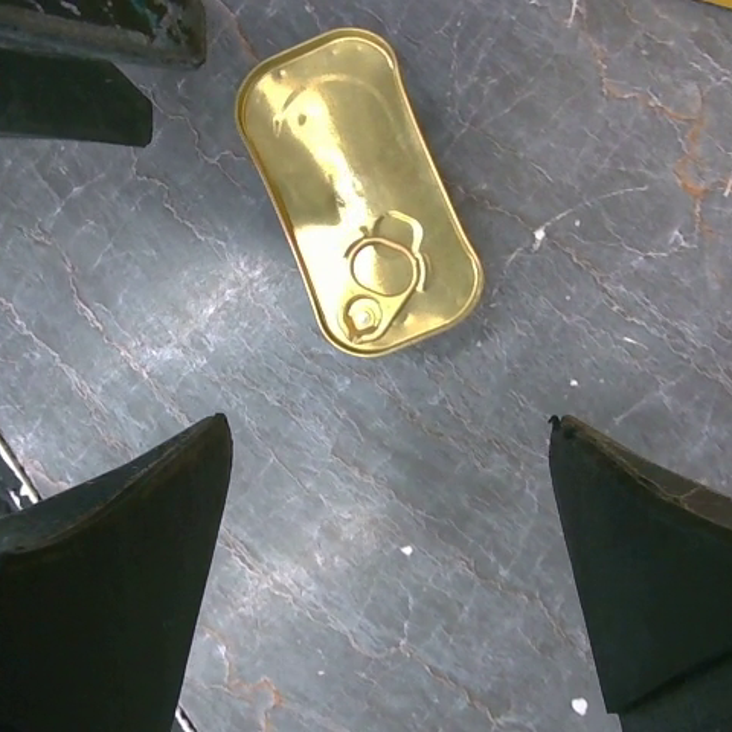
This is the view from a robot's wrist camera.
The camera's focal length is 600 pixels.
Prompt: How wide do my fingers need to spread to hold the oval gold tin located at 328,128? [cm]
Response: My estimate is 5.1 centimetres.

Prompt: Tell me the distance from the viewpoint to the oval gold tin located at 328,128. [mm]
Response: The depth is 188 millimetres.

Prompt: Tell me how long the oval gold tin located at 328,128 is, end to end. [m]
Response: Estimated 0.100 metres.

